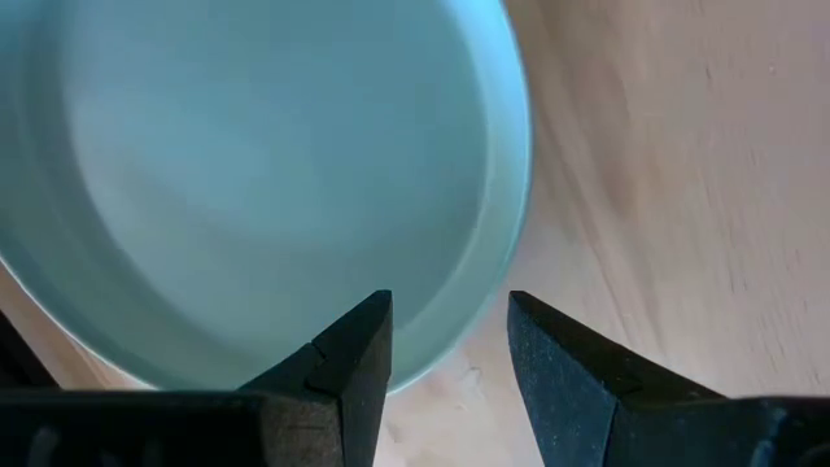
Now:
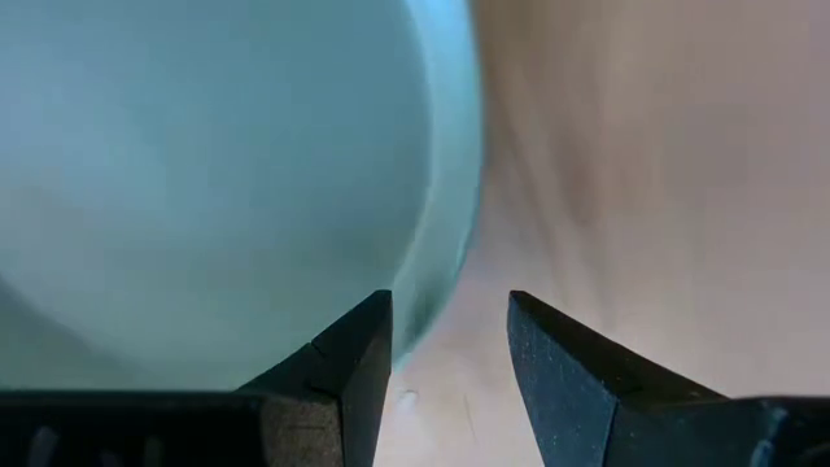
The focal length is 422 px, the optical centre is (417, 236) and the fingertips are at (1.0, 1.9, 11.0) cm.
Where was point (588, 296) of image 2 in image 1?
[633, 286]
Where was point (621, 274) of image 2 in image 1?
[663, 264]
